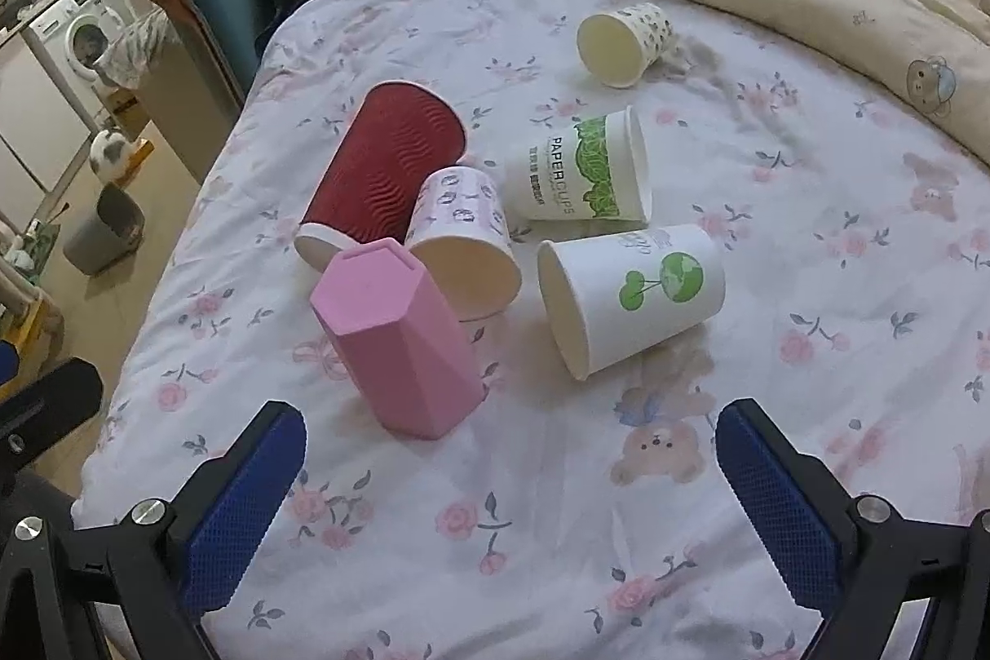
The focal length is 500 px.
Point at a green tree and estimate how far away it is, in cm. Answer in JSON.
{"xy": [637, 291], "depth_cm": 22.2}
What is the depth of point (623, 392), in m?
0.249
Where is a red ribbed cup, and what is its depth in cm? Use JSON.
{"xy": [384, 177], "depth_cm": 30.5}
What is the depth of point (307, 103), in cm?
48.3
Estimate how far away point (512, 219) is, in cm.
33.7
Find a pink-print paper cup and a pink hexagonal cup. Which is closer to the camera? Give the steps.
Pink-print paper cup: pixel (461, 226), depth ~ 25.9 cm
Pink hexagonal cup: pixel (400, 336), depth ~ 19.7 cm
Comparison: 19.7 < 25.9
Answer: pink hexagonal cup
